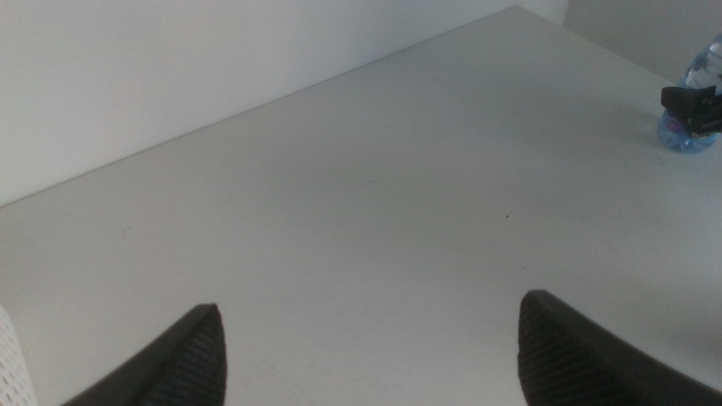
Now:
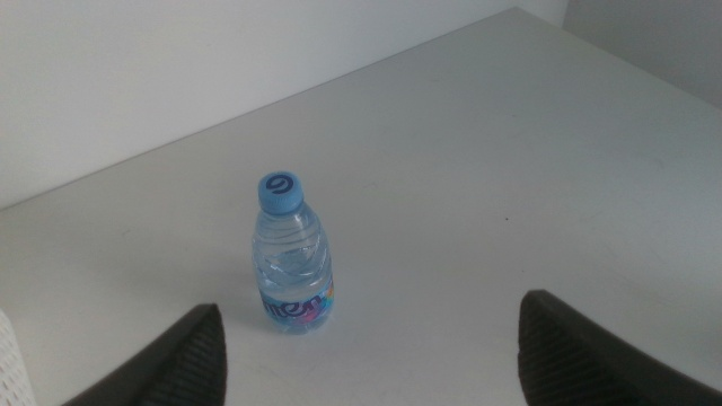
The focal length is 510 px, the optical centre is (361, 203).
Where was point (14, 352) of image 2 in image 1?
[14, 348]
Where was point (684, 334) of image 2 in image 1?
[684, 331]
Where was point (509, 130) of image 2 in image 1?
[510, 128]
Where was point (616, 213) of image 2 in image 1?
[617, 211]
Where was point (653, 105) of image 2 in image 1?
[654, 103]
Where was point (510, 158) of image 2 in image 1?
[511, 156]
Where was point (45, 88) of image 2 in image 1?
[46, 84]
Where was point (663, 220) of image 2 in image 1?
[664, 218]
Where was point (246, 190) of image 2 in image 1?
[247, 187]
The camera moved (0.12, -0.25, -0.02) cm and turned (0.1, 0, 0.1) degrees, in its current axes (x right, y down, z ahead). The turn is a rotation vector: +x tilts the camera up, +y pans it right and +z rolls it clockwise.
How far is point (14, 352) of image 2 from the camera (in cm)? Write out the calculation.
Same point in image 1: (14, 348)
Lens distortion: small
Corrected for the turn = (14, 348) rotated by (-0.1, 0, -0.1) degrees = (14, 350)
Parallax in y = 350 - 352 = -2 px, too small to triangulate
Estimated depth ≈ 45.5 cm
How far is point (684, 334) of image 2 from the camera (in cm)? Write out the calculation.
Same point in image 1: (684, 331)
Lens distortion: small
Corrected for the turn = (684, 331) rotated by (-0.1, 0, -0.1) degrees = (684, 331)
Parallax in y = 331 - 334 = -3 px, too small to triangulate
Estimated depth ≈ 46.4 cm
